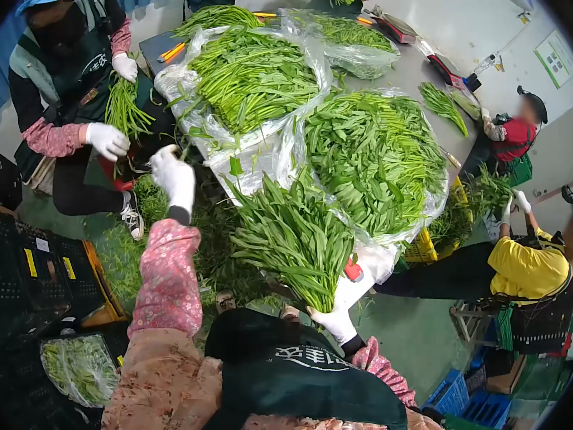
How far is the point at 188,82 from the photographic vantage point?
553mm

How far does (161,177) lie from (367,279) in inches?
21.59

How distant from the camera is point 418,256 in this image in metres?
1.005

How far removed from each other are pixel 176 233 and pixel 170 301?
11.1cm

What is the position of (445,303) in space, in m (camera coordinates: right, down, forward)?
(1.443, 0.794, 1.487)

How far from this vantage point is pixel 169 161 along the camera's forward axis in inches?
14.77

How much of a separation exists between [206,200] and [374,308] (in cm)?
126.6

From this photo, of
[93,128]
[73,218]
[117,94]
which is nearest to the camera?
[93,128]

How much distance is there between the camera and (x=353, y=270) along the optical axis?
520 mm

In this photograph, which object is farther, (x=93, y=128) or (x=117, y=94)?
(x=117, y=94)

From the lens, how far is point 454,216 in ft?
3.235

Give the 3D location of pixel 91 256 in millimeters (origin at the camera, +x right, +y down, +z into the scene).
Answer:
(-1094, 236, 862)

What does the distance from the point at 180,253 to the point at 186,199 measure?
0.337 feet

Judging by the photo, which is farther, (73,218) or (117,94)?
(73,218)

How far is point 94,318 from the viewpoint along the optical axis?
0.731 m

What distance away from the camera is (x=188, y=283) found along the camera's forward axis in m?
0.312

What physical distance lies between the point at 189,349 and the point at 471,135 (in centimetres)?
160.9

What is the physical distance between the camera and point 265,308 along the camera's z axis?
3.845 ft

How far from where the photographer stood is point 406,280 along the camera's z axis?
105.5 centimetres

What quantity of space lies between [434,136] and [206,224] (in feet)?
3.599

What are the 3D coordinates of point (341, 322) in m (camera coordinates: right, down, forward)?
(0.116, 0.224, 0.413)

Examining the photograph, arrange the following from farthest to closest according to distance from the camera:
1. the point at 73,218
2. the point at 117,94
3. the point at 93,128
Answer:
the point at 73,218
the point at 117,94
the point at 93,128
